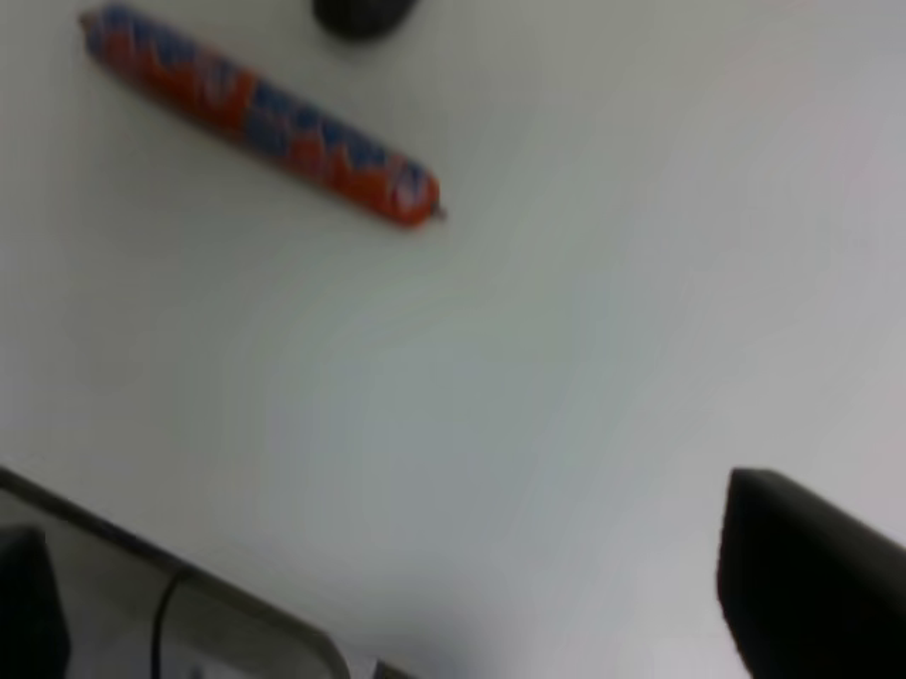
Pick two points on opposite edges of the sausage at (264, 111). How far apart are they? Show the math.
True size: about 2.6 cm
Edge pixels: (246, 145), (277, 88)
Size in the image = sqrt((277 - 246)^2 + (145 - 88)^2) = 65 px
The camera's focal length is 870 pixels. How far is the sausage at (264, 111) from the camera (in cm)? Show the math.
Distance = focal length * true size / size in the image = 870 * 2.6 / 65 = 34.8 cm
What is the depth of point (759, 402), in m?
0.366
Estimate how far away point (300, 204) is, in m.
0.374
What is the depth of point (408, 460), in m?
0.367
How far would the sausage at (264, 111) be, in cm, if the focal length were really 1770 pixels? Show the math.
Distance = focal length * true size / size in the image = 1770 * 2.6 / 65 = 70.8 cm
